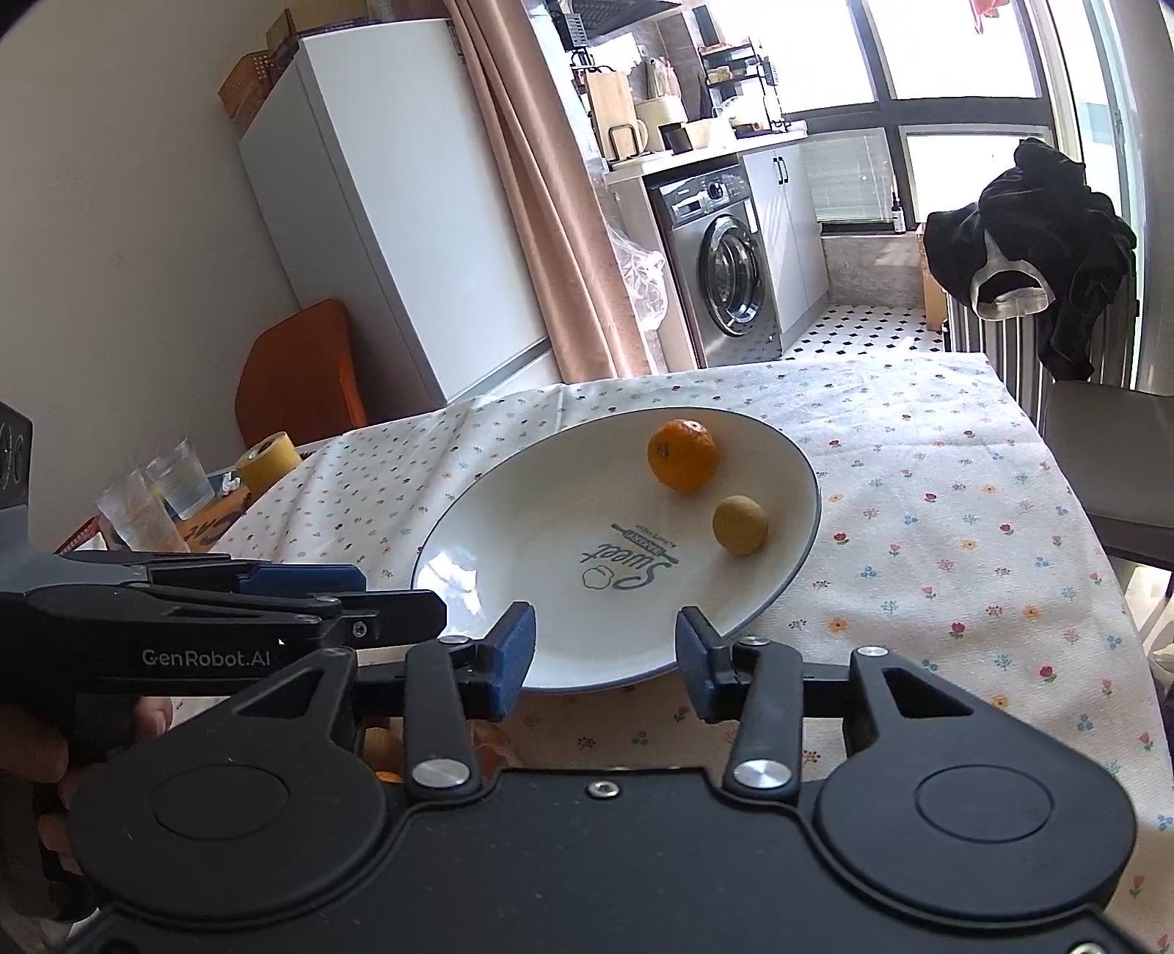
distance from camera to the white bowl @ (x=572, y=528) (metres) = 0.323
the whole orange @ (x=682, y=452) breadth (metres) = 0.040
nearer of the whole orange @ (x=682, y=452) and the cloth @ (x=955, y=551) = cloth
